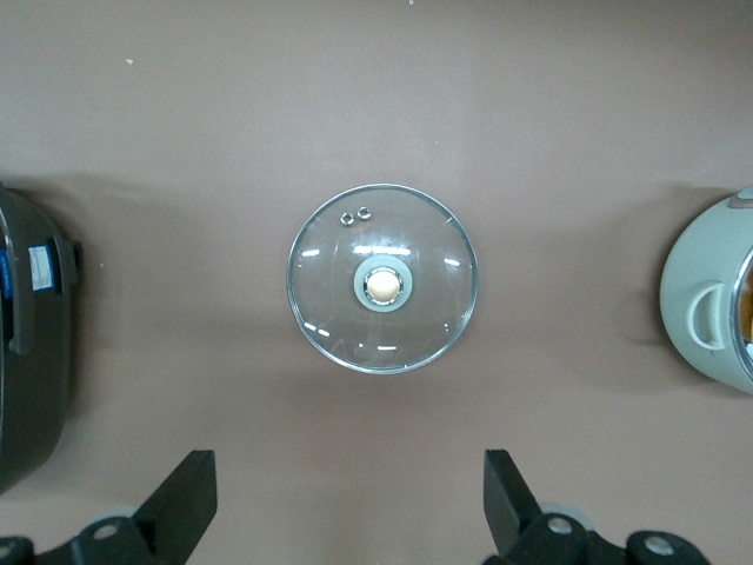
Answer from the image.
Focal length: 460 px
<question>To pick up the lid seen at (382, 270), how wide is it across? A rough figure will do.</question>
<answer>24 centimeters.</answer>
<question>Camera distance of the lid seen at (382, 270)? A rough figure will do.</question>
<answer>56 centimeters.</answer>
